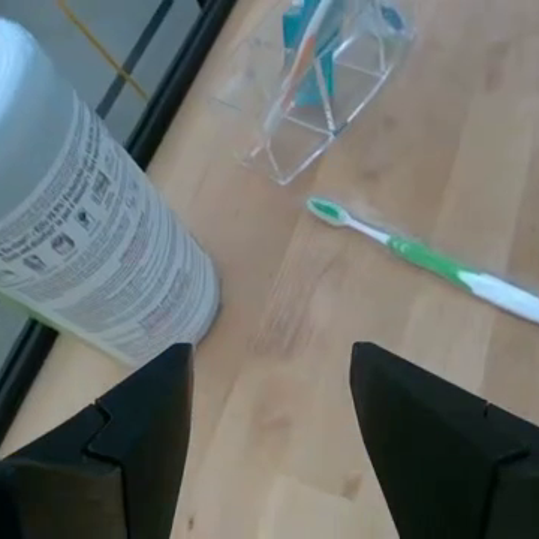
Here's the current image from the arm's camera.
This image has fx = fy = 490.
Which border of the image, left or right, is farther from the white lidded canister?
right
From the camera's view, which side of the gripper is the white lidded canister not on, right or left?
right
